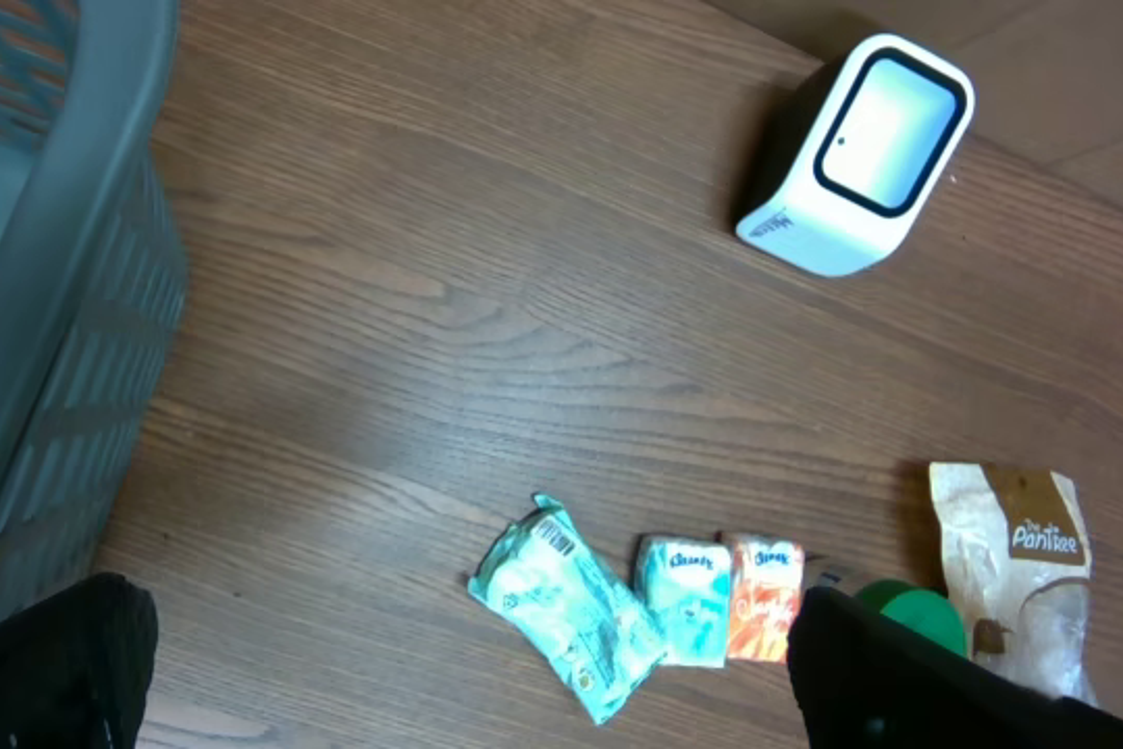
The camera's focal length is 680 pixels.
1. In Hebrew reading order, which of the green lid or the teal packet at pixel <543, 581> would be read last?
The teal packet
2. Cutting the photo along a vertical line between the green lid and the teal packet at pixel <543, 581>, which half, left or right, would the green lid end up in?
Right
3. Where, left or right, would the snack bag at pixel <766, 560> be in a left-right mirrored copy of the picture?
Left
